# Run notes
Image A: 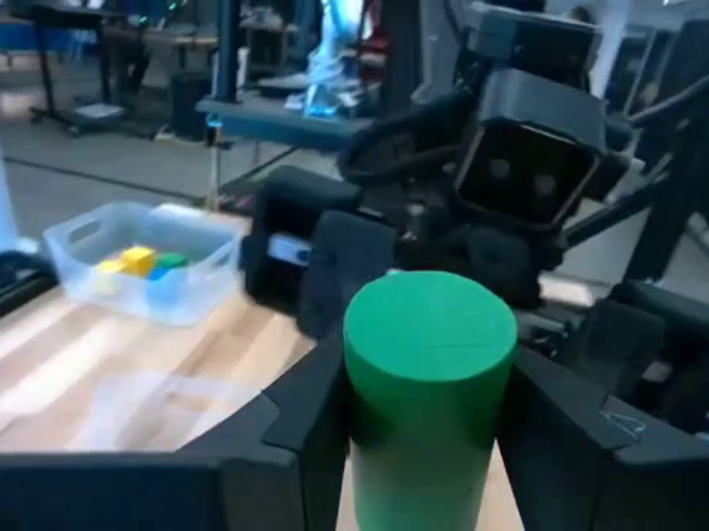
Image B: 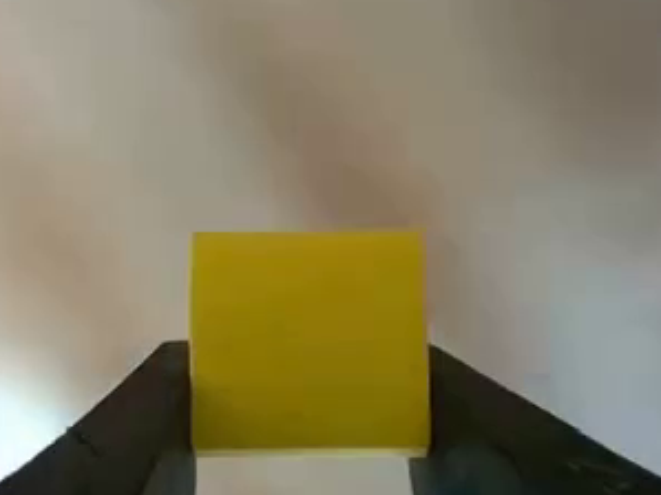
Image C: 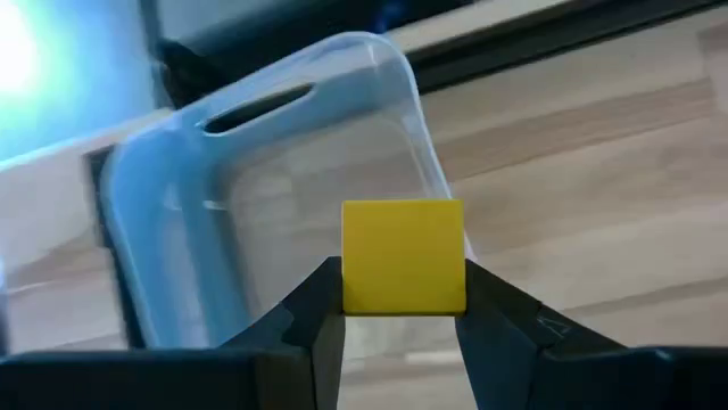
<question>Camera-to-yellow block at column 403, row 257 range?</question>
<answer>8.9 cm</answer>
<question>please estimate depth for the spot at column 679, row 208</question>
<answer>18.6 cm</answer>
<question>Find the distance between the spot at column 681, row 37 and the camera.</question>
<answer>18.7 cm</answer>
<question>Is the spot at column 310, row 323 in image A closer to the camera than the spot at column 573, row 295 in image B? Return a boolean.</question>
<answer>false</answer>
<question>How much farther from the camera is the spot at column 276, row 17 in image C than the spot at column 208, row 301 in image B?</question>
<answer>13.7 cm</answer>
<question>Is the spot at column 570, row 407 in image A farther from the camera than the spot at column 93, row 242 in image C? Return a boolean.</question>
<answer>false</answer>
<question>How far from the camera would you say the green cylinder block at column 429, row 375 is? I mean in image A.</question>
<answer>7.8 cm</answer>
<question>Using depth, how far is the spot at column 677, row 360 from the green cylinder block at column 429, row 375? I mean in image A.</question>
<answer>14.7 cm</answer>
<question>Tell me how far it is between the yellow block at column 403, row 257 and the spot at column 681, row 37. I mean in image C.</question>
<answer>20.7 cm</answer>
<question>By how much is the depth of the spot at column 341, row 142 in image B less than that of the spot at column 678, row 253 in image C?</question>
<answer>5.5 cm</answer>
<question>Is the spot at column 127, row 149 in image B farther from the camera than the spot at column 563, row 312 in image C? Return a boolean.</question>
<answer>false</answer>
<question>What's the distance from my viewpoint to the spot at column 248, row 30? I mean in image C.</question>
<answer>22.8 cm</answer>
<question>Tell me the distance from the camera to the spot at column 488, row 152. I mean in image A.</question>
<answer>16.6 cm</answer>
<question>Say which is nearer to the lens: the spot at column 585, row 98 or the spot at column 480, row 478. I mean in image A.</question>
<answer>the spot at column 480, row 478</answer>
